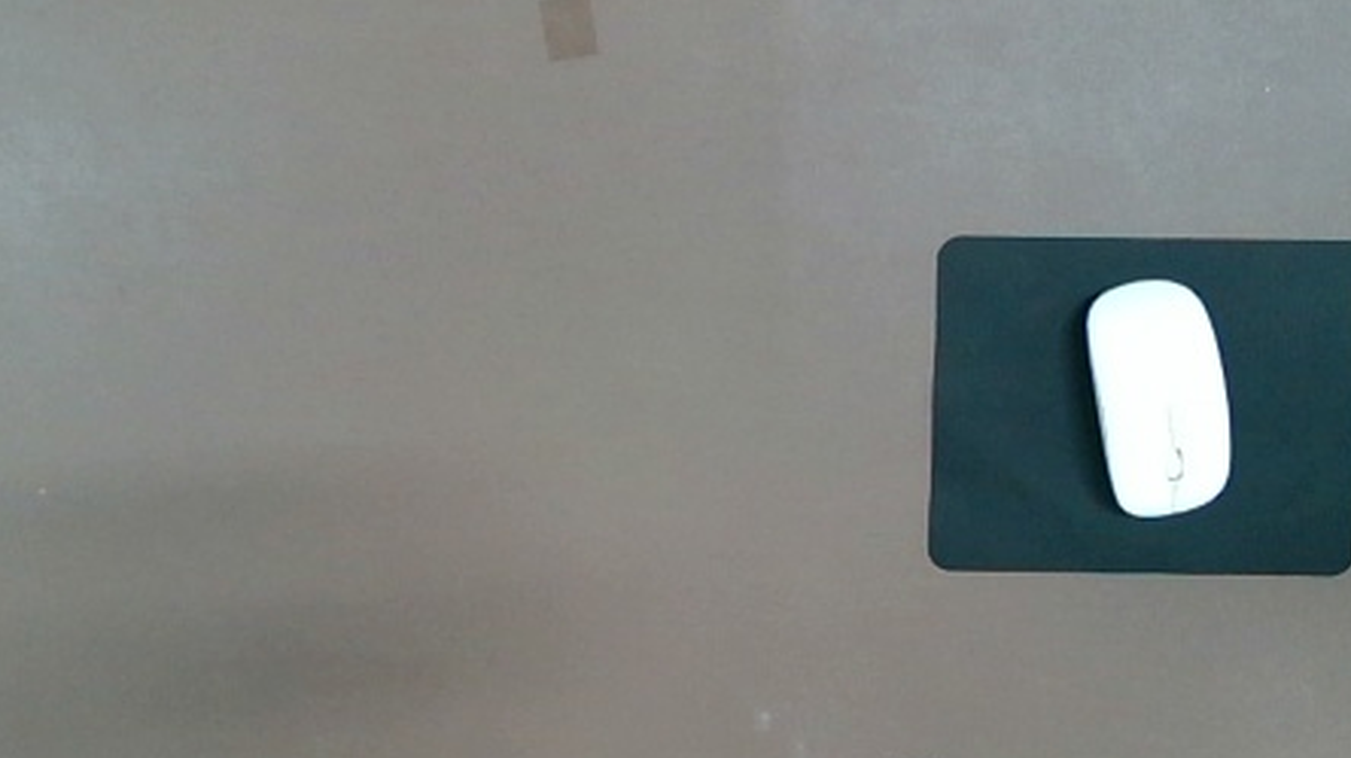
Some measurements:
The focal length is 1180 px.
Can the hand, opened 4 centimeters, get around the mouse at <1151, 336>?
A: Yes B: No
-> B: No
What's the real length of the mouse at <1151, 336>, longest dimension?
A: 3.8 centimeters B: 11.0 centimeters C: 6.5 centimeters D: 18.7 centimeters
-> B: 11.0 centimeters
